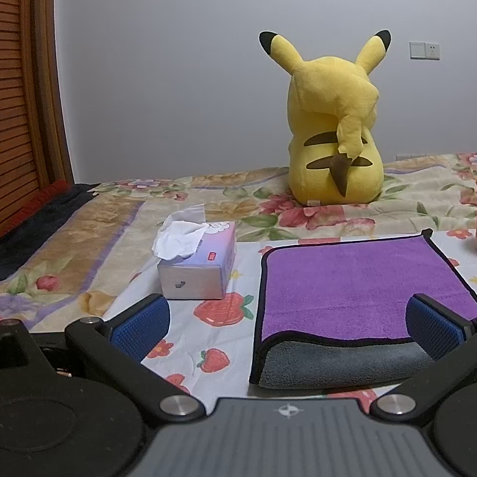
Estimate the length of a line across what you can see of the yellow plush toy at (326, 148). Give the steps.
Actual size ≈ 34.9 cm
Endpoints: (325, 56), (327, 204)
Size in the image = √((327 − 325)² + (204 − 56)²) = 148 px
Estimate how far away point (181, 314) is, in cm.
45.5
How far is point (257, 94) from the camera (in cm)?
174.5
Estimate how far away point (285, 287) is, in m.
0.505
